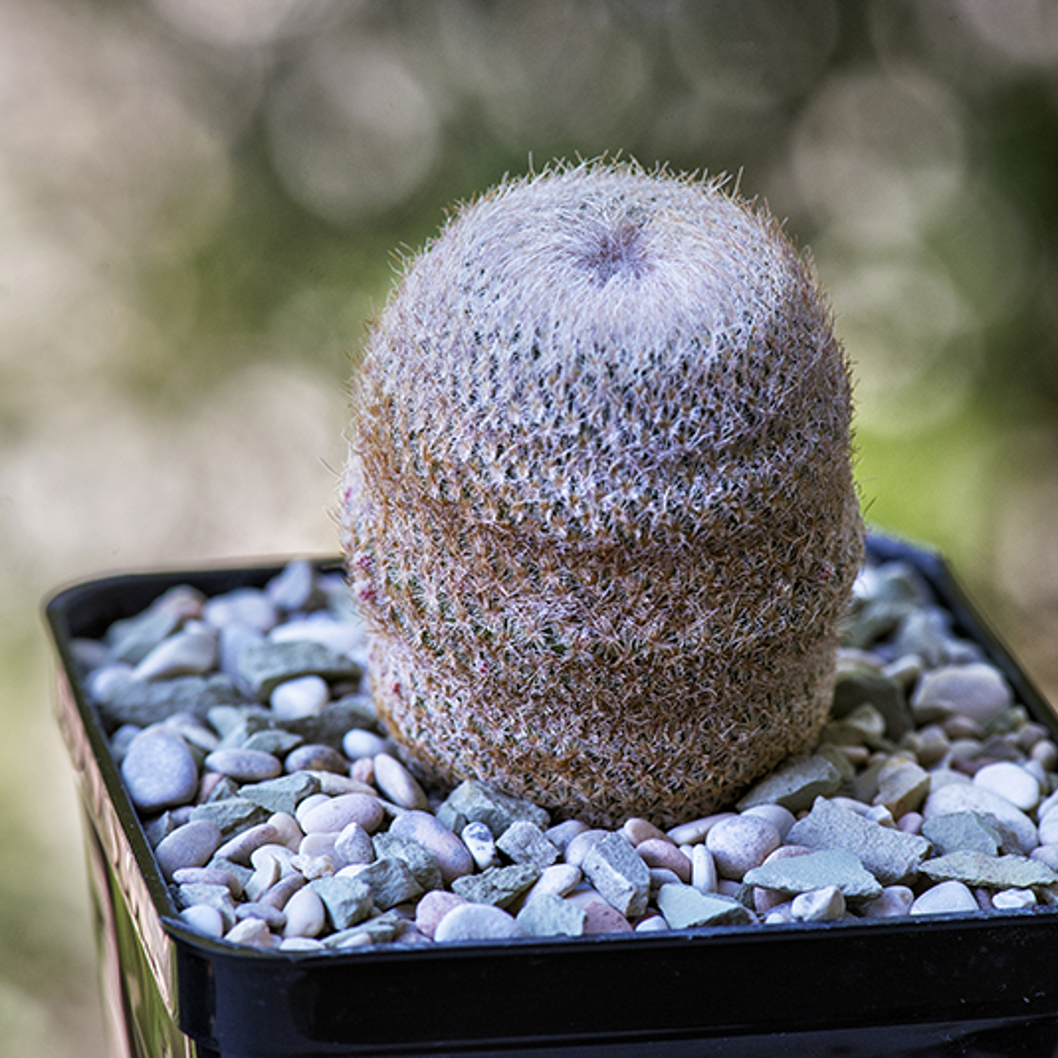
### Estimate the camera's range to the grey stone at pixel [989, 870].
approximately 22 cm

### Less than 10 cm between the lens and the spot at pixel [466, 524]?
no

### Guess how far the small rock at pixel [860, 841] is from the lens.
approximately 22 cm

